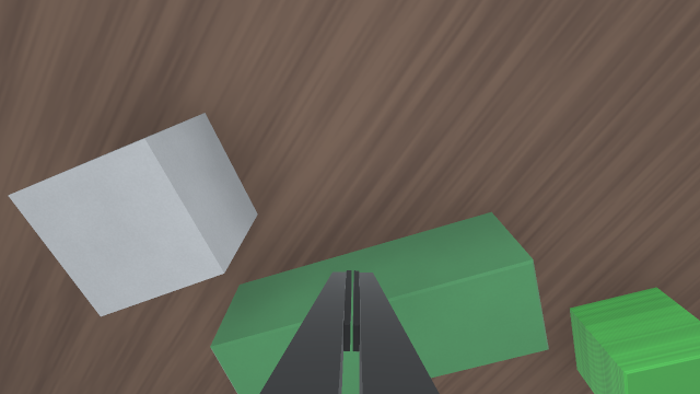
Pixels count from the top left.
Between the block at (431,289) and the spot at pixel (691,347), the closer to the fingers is the block at (431,289).
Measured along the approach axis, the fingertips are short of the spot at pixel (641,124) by 2 inches.
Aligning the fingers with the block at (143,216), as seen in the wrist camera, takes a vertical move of 1 inch up.
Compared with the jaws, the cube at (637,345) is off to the right.
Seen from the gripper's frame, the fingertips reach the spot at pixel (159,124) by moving 3 inches to the left, 2 inches up and 2 inches forward.
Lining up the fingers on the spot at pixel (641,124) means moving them 5 inches to the right and 2 inches up.
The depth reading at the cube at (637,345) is 7 inches.
